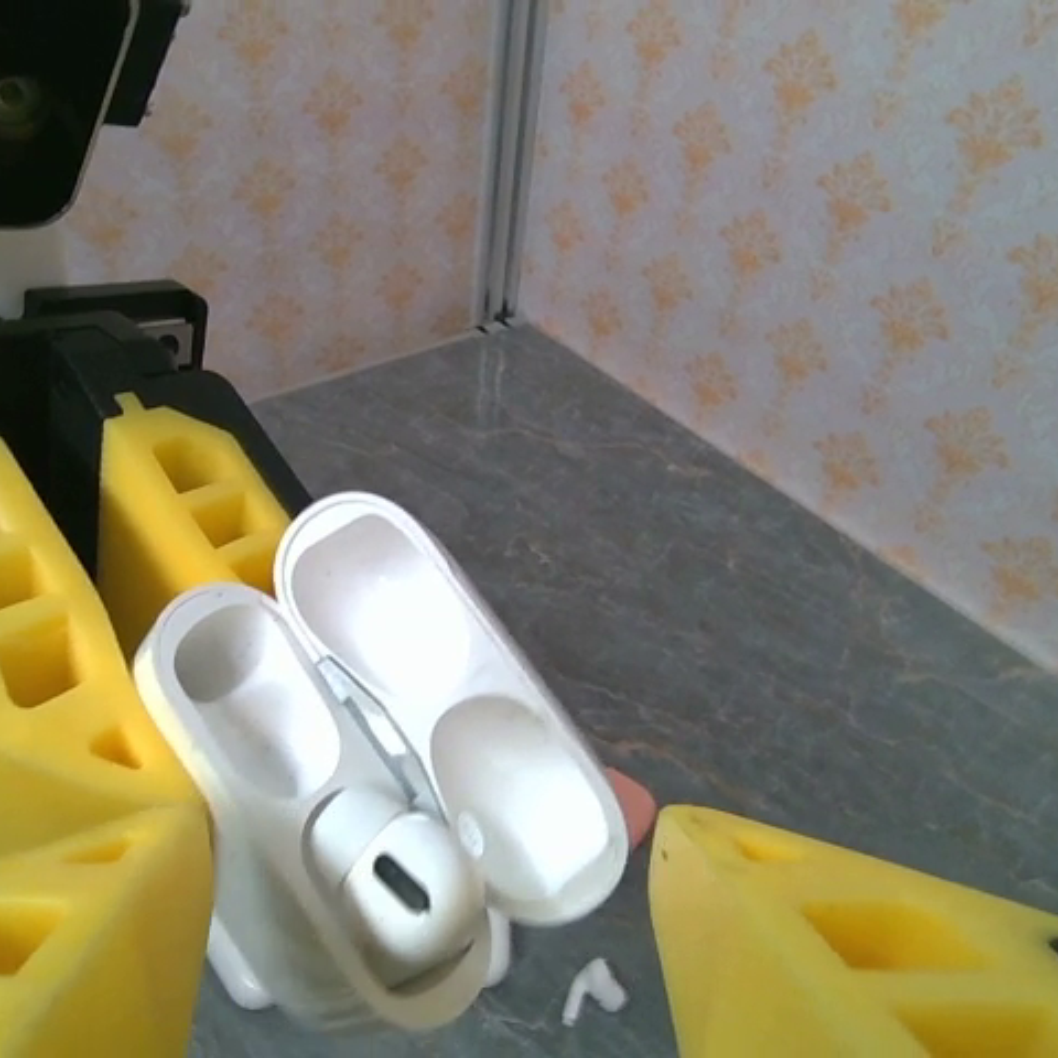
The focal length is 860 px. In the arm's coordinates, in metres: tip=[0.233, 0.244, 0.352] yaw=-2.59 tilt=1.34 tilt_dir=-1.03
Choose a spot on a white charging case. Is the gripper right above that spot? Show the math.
White charging case: pixel (373, 605)
Going straight down, the gripper lands at: (430, 880)
Gap right in the image ≈ -0.008 m
Gap up in the image ≈ 0.032 m
Image right, in the arm's axes = (cos(yaw), sin(yaw)) = (cos(-2.59), sin(-2.59)) = (-0.852, -0.524)
Image up, in the arm's axes = (-sin(yaw), cos(yaw)) = (0.524, -0.852)
Move = gap right × image right + gap up × image up = -0.008 × (-0.852, -0.524) + 0.032 × (0.524, -0.852) = (0.024, -0.023) m
Goal = tip + move = (0.233, 0.244) + (0.024, -0.023) = (0.257, 0.221) m
Distance to move = √(0.024² + (-0.023)²) = 0.033 m
Lined up (within 0.02 m)? 0.033 ≥ 0.02, so no
